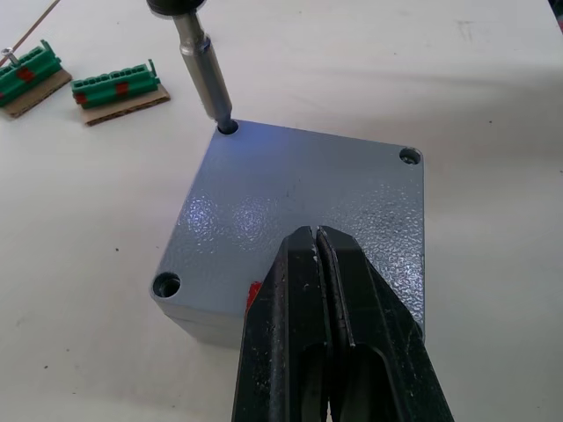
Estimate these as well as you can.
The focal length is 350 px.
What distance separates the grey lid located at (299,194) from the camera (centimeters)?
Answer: 11.5 cm
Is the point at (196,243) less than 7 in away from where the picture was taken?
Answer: yes
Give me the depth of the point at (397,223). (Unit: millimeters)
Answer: 108 mm
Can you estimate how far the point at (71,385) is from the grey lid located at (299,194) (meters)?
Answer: 0.120 m
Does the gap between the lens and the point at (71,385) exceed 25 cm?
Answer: no
